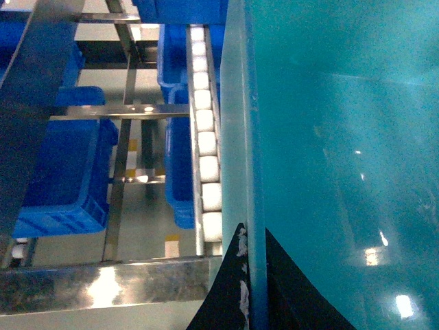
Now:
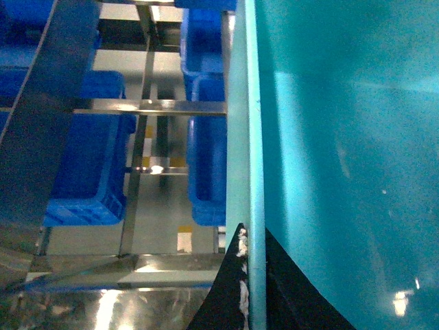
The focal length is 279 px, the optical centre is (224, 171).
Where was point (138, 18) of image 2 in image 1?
[119, 38]
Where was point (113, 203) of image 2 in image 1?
[96, 210]
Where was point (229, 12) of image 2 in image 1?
[192, 25]
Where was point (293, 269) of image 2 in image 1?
on the gripper
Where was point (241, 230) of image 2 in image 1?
on the gripper
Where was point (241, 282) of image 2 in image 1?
on the gripper
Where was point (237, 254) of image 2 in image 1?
on the gripper
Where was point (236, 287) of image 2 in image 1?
on the gripper
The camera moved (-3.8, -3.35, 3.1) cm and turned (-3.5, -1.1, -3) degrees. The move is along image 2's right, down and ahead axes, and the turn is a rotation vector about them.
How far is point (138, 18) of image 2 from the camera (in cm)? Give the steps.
In image 1: (119, 38)
Lens distortion: small
Corrected for the turn = (119, 38) rotated by (3.5, 1.1, 3) degrees = (129, 12)
Disparity in x = 129 - 138 = -9 px, too small to triangulate
Estimated depth ≈ 83.2 cm
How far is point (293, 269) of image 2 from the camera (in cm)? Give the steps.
In image 1: it moves with the camera, so can't triangulate
Estimated depth ≈ 7.3 cm
